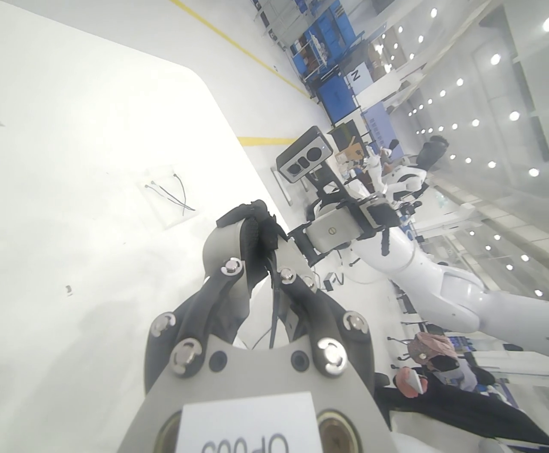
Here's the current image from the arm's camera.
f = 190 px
<question>If you measured straight from the spot at pixel (323, 68) to the table at (85, 107) with a ruler, what would you get? Use a full sentence.</question>
<answer>The distance from the spot at pixel (323, 68) to the table at (85, 107) is 6.05 m.</answer>
<question>If you measured straight from the spot at pixel (392, 45) to the spot at pixel (287, 68) with a ruler, what would you get? Use a full sentence.</question>
<answer>The distance from the spot at pixel (392, 45) to the spot at pixel (287, 68) is 3.15 m.</answer>
<question>If you measured straight from the spot at pixel (247, 182) to the spot at pixel (299, 33) with a ruler, what would you get? Use a full sentence.</question>
<answer>The distance from the spot at pixel (247, 182) to the spot at pixel (299, 33) is 5.64 m.</answer>
<question>If you measured straight from the spot at pixel (220, 70) to the spot at pixel (54, 122) with a ruler, what would you get? Use a full sentence.</question>
<answer>The distance from the spot at pixel (220, 70) to the spot at pixel (54, 122) is 2.37 m.</answer>
<question>Is the table at (85, 107) less than 0.7 m away from where the picture was taken?</question>
<answer>yep</answer>
